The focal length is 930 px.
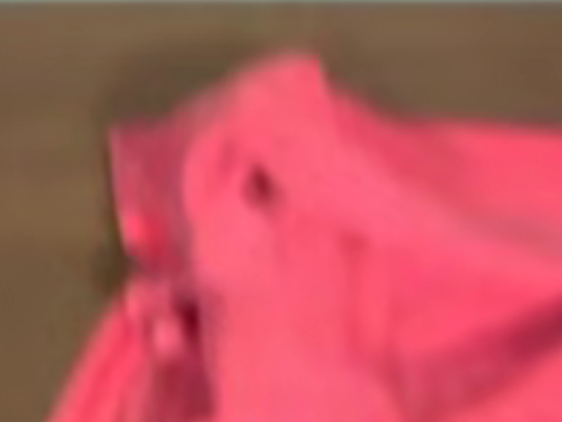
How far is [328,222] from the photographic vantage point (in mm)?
481

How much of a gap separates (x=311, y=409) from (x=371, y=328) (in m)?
0.049

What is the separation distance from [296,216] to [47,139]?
13.6 cm

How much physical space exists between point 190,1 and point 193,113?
0.236ft

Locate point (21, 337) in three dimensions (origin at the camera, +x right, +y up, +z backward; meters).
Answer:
(-0.126, -0.062, -0.441)

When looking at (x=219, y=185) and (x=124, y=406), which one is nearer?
(x=124, y=406)

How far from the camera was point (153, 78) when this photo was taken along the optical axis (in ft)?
1.654

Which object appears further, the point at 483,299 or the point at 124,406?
the point at 483,299

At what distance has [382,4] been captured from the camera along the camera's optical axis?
53.5 cm

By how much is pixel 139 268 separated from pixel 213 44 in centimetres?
13.5

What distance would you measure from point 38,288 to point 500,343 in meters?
0.218

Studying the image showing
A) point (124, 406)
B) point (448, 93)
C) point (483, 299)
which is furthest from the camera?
point (448, 93)

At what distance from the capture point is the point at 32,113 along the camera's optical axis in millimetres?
489

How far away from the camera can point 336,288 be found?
468mm

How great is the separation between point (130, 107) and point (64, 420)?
0.557 feet

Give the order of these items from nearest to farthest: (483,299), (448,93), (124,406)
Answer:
1. (124,406)
2. (483,299)
3. (448,93)

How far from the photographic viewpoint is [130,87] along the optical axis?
19.71 inches

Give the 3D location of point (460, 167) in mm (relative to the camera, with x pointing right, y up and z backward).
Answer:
(85, 21, -500)

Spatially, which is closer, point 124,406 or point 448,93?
point 124,406

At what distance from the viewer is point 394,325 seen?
0.465m

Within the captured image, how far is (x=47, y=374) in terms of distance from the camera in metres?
0.436

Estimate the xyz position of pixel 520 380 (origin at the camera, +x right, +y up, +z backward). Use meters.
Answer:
(0.105, -0.077, -0.461)

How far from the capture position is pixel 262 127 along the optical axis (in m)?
0.492
